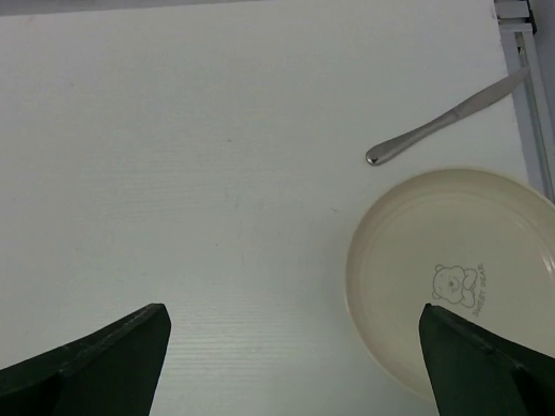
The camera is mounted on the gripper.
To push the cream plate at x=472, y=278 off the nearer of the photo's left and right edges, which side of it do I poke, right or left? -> left
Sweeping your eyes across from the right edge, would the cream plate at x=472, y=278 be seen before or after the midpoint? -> before
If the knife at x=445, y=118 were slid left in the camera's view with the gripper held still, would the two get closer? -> yes
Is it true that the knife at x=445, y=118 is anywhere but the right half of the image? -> no
